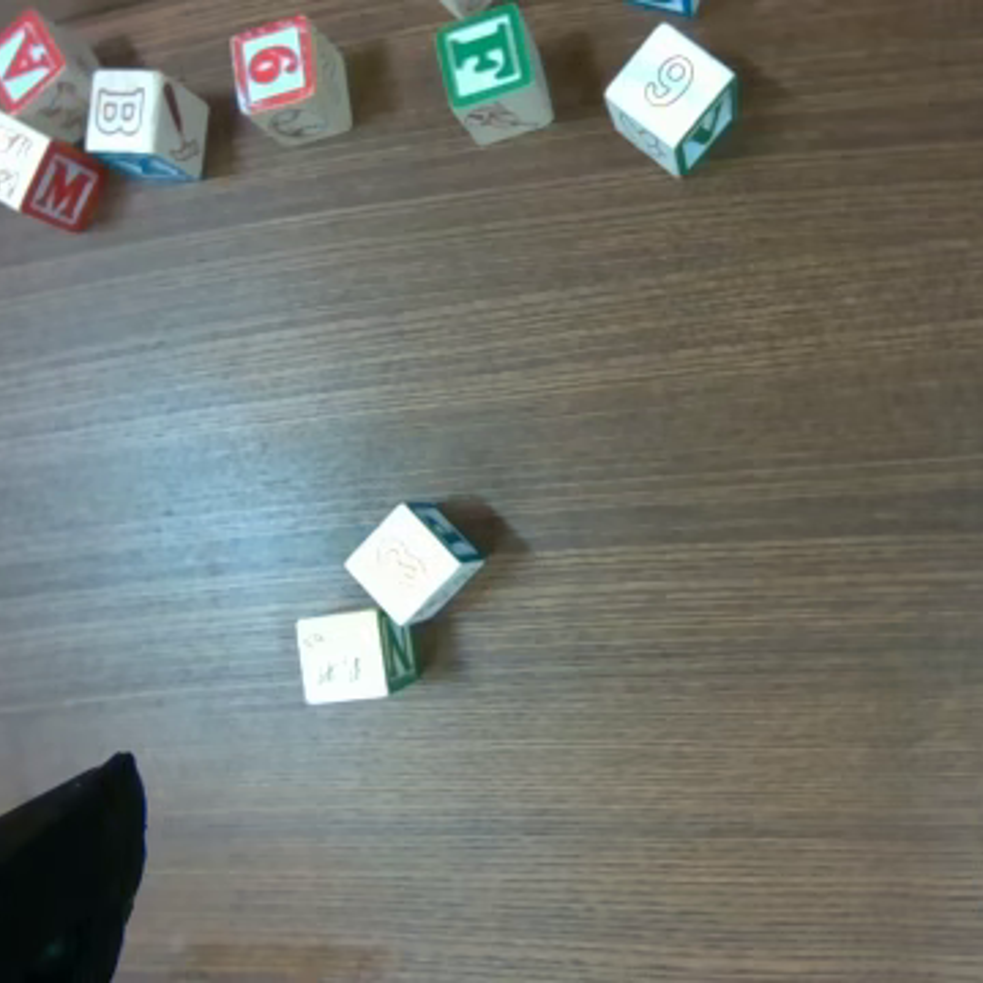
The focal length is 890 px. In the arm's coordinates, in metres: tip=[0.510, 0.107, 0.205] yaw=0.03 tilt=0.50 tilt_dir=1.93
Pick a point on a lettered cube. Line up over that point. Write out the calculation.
Lettered cube: pixel (490, 64)
Spot straight below the gripper: (682, 620)
Error right in the image ~ -0.060 m
Error up in the image ~ 0.185 m
Image right, in the arm's axes = (cos(yaw), sin(yaw)) = (cos(0.03), sin(0.03)) = (1.000, 0.030)
Image up, in the arm's axes = (-sin(yaw), cos(yaw)) = (-0.030, 1.000)
Move = error right * image right + error up * image up = -0.060 * (1.000, 0.030) + 0.185 * (-0.030, 1.000) = (-0.066, 0.183) m
New position = tip + move = (0.510, 0.107) + (-0.066, 0.183) = (0.444, 0.290) m
Distance to move = sqrt((-0.066)**2 + 0.183**2) = 0.195 m
Already lined up (within 0.02 m)? 0.195 >= 0.02, so no
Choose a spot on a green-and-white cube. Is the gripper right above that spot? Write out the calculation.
Green-and-white cube: pixel (356, 645)
Spot straight below the gripper: (682, 620)
Error right in the image ~ -0.106 m
Error up in the image ~ -0.008 m
Image right, in the arm's axes = (cos(yaw), sin(yaw)) = (cos(0.03), sin(0.03)) = (1.000, 0.030)
Image up, in the arm's axes = (-sin(yaw), cos(yaw)) = (-0.030, 1.000)
Move = error right * image right + error up * image up = -0.106 * (1.000, 0.030) + (-0.008) * (-0.030, 1.000) = (-0.106, -0.011) m
New position = tip + move = (0.510, 0.107) + (-0.106, -0.011) = (0.404, 0.096) m
Distance to move = sqrt((-0.106)**2 + (-0.011)**2) = 0.107 m
Lined up (within 0.02 m)? 0.107 >= 0.02, so no
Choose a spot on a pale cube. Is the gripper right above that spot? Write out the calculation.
Pale cube: pixel (151, 118)
Spot straight below the gripper: (682, 620)
Error right in the image ~ -0.188 m
Error up in the image ~ 0.178 m
Image right, in the arm's axes = (cos(yaw), sin(yaw)) = (cos(0.03), sin(0.03)) = (1.000, 0.030)
Image up, in the arm's axes = (-sin(yaw), cos(yaw)) = (-0.030, 1.000)
Move = error right * image right + error up * image up = -0.188 * (1.000, 0.030) + 0.178 * (-0.030, 1.000) = (-0.193, 0.172) m
New position = tip + move = (0.510, 0.107) + (-0.193, 0.172) = (0.317, 0.279) m
Distance to move = sqrt((-0.193)**2 + 0.172**2) = 0.259 m
Lined up (within 0.02 m)? 0.259 >= 0.02, so no
